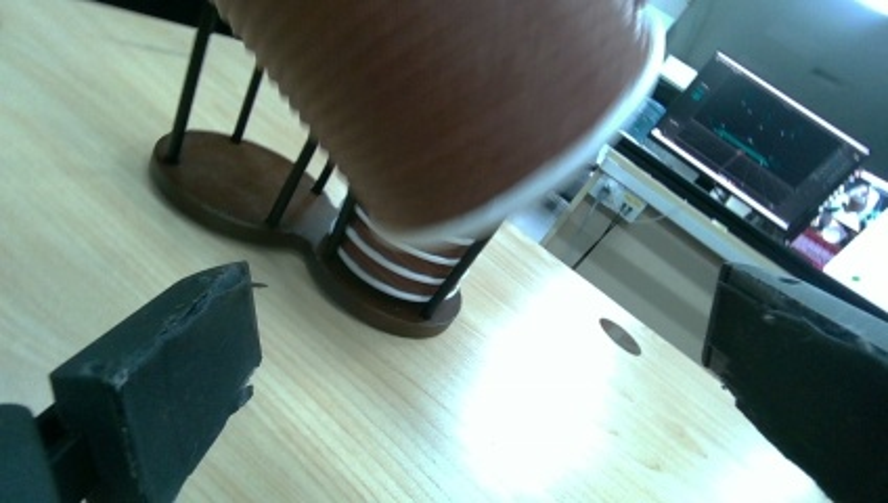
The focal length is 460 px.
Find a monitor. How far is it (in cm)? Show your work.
Position in the image: (736, 128)
Endpoints: (687, 89), (828, 194)
Size in the image = √((828 − 687)² + (194 − 89)²) = 176 px
Physical size ≈ 60.3 cm
Distance = focal length × physical size ÷ size in the image = 460 × 60.3 ÷ 176 = 157.6 cm
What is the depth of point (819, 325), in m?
0.066
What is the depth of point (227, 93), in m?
0.401
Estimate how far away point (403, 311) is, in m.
0.257
